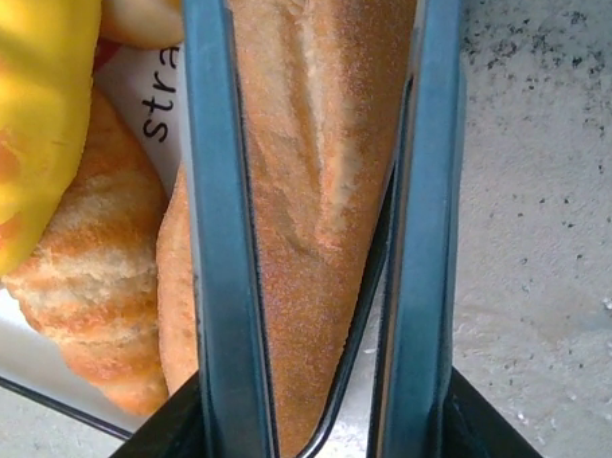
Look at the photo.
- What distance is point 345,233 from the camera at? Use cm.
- 15.5 cm
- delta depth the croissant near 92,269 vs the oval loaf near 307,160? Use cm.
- 3.3 cm
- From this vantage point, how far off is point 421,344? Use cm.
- 8.0 cm
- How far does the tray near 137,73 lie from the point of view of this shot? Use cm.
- 21.2 cm
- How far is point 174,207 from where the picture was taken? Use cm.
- 18.0 cm
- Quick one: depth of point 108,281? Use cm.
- 18.5 cm
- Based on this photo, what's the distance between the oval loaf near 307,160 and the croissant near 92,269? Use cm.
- 8.7 cm
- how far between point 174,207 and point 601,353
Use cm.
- 15.8 cm
